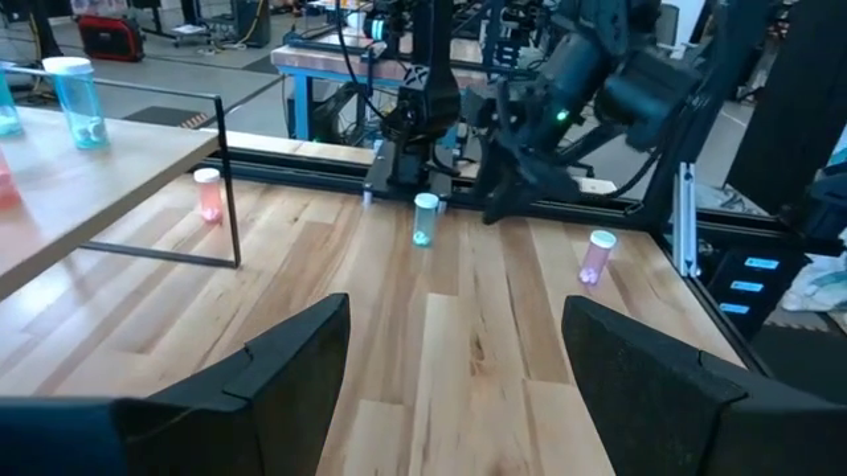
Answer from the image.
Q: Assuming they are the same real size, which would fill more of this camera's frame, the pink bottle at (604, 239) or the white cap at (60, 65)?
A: the white cap
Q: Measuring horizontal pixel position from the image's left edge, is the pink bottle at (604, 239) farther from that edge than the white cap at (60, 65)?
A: yes
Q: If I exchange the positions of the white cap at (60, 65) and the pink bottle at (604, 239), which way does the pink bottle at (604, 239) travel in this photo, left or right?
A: left
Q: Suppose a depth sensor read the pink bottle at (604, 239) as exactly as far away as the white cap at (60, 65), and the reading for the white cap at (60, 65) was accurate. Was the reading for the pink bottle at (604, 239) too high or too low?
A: too low
